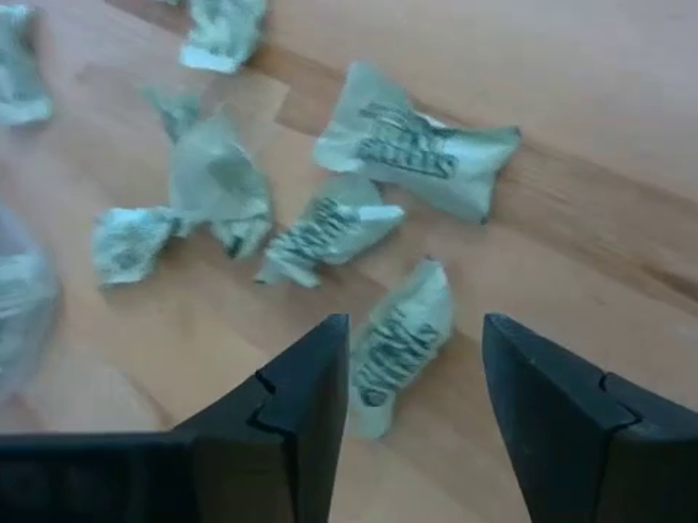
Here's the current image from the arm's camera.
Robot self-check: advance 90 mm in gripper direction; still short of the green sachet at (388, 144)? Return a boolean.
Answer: False
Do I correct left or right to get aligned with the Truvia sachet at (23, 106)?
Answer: The answer is left.
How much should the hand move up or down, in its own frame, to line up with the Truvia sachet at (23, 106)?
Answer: You'd move 4.5 cm up.
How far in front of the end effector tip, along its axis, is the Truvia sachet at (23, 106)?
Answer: 13.2 cm more.
